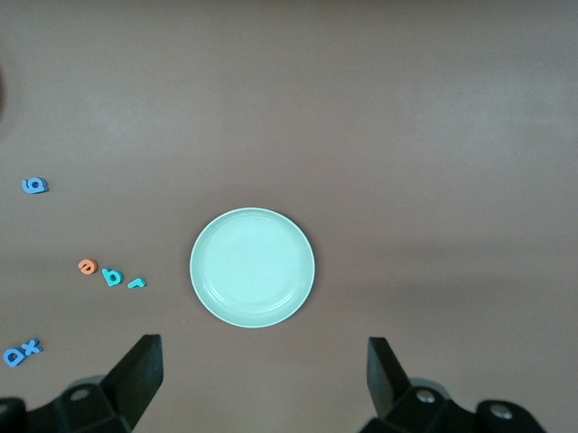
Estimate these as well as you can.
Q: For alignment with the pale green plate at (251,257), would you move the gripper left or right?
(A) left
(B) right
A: A
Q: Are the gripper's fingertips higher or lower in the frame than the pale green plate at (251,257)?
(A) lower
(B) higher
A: A
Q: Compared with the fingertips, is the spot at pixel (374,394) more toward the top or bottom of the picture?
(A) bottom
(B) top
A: A
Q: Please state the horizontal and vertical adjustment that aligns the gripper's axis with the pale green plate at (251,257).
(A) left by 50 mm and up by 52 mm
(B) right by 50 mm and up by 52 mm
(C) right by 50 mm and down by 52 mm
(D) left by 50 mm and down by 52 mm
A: D
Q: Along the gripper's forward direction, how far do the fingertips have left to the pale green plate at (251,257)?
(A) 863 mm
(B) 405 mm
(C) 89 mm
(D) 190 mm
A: B
